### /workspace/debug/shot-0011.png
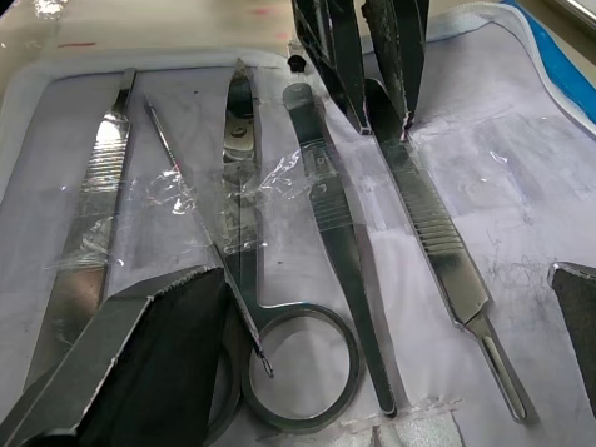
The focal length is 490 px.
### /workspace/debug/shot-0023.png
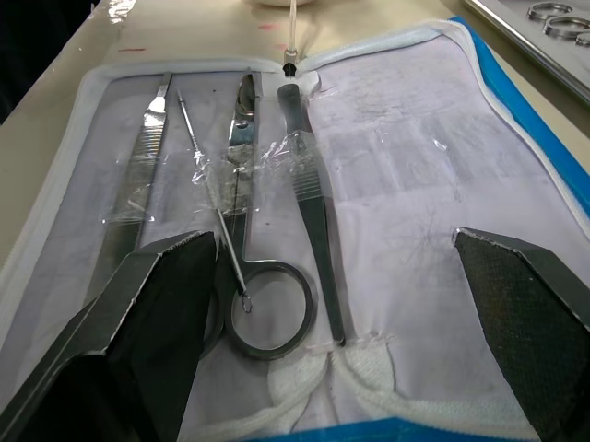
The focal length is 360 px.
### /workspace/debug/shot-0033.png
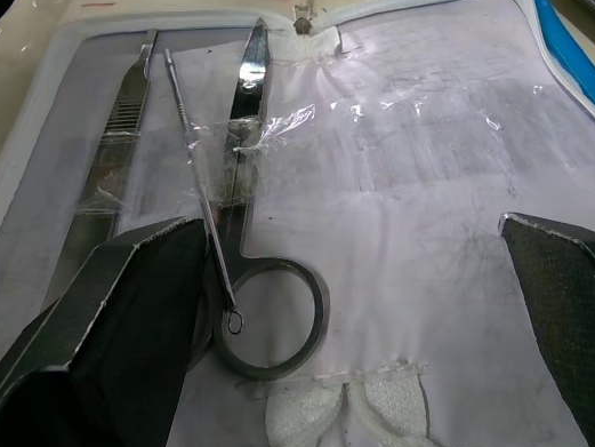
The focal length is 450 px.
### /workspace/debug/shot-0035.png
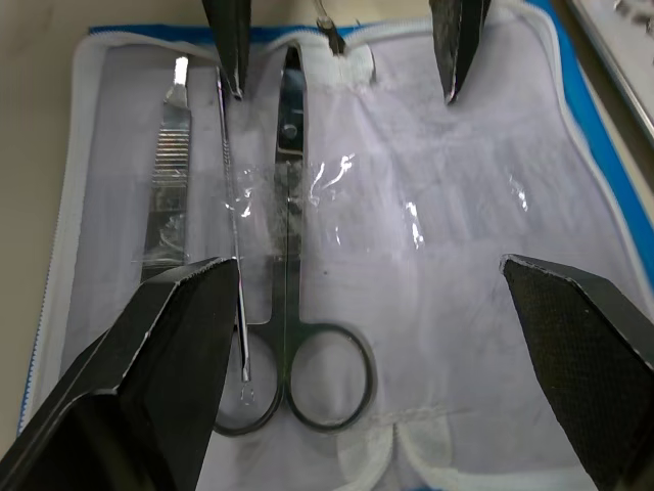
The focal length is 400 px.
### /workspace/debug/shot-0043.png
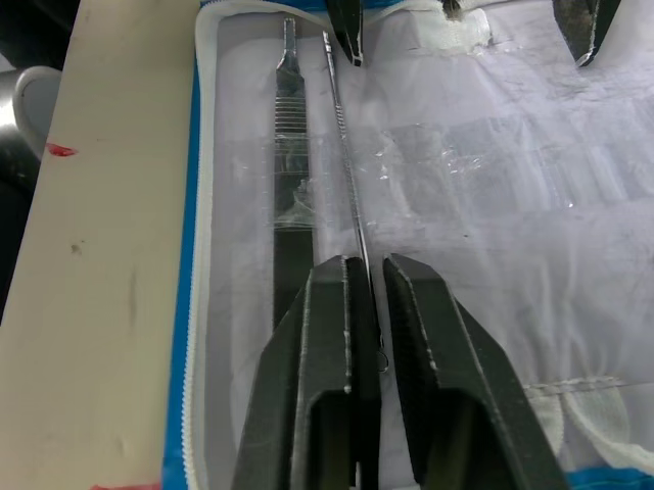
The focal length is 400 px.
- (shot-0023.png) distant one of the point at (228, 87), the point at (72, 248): the point at (228, 87)
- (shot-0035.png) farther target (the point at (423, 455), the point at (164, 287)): the point at (423, 455)
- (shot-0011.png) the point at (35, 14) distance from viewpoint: 0.260 m
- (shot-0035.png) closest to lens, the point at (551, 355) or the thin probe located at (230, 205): the point at (551, 355)
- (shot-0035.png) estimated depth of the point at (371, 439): 0.106 m
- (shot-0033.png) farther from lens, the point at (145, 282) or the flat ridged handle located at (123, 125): the flat ridged handle located at (123, 125)
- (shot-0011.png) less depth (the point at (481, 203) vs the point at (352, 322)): the point at (352, 322)
